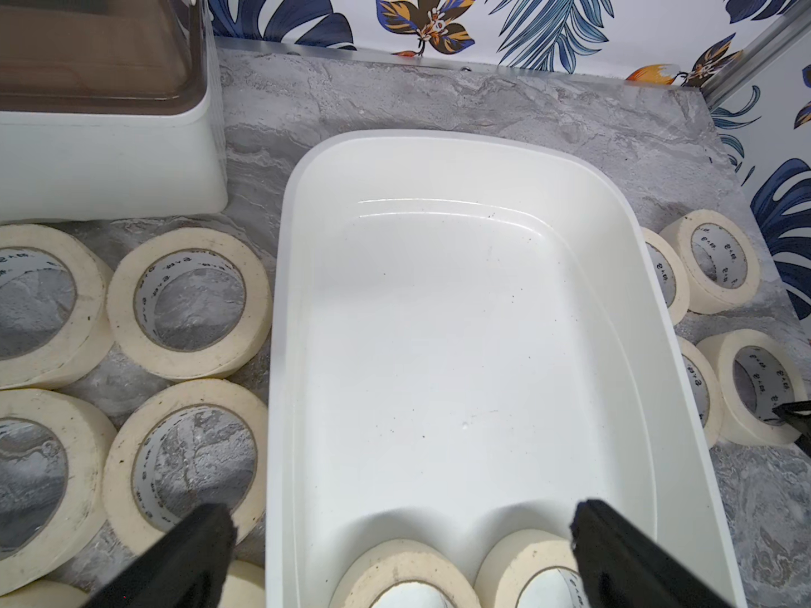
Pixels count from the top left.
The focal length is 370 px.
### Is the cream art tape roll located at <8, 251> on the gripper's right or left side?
left

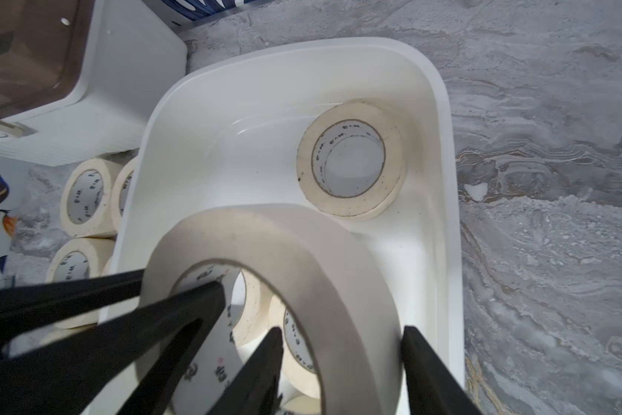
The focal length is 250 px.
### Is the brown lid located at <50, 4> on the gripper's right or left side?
left

